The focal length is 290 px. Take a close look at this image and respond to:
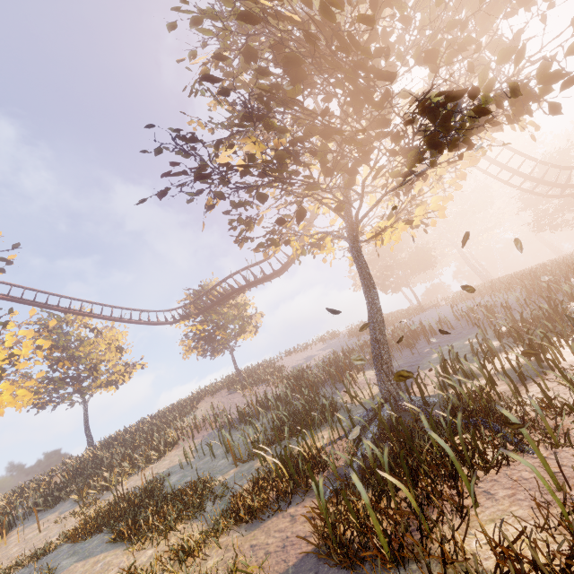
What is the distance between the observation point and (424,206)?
1127 cm

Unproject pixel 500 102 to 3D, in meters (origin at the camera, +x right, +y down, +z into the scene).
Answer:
(5.06, -4.38, 6.82)

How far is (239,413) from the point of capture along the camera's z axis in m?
15.6

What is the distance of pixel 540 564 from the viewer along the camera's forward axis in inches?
97.2

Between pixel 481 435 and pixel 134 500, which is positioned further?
pixel 134 500

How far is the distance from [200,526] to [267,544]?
2.77 metres

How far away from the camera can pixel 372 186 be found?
1138cm

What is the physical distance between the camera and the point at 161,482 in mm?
12156

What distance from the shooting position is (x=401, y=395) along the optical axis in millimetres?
7754

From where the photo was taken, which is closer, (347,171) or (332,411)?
(347,171)

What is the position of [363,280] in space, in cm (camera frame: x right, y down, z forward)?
(245, -22, 918)

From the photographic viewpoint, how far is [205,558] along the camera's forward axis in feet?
18.0

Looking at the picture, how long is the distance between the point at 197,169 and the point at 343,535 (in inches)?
327

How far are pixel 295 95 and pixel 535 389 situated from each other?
8.54 metres

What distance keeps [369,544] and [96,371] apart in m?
28.2

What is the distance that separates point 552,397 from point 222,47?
1267 centimetres

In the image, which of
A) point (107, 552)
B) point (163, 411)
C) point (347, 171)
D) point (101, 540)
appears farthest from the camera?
point (163, 411)

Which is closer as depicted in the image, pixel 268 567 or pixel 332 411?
pixel 268 567

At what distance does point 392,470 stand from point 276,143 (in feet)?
25.4

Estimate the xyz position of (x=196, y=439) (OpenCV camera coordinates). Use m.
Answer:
(-5.32, 9.03, 16.95)

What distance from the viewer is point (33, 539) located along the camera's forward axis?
11.8m

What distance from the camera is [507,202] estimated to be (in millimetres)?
47875

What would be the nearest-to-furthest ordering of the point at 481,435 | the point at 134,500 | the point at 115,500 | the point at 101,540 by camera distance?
the point at 481,435 < the point at 101,540 < the point at 134,500 < the point at 115,500
